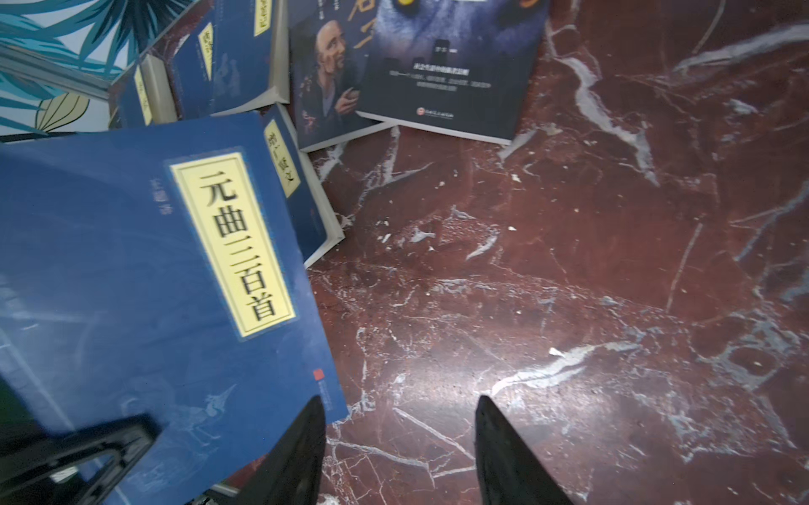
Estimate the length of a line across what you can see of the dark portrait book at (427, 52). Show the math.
True span ~ 14.5 cm
Endpoints: (371, 41), (530, 73)
Span in the image = sqrt((530 - 371)**2 + (73 - 41)**2) = 162 px
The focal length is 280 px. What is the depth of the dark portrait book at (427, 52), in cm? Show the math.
Depth = focal length * true span / span in the image = 280 * 14.5 / 162 = 25.1 cm
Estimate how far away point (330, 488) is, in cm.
34.7
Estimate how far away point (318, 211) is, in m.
0.32
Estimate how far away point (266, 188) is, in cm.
15.8
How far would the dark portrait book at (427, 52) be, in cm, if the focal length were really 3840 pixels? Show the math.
Depth = focal length * true span / span in the image = 3840 * 14.5 / 162 = 343.7 cm
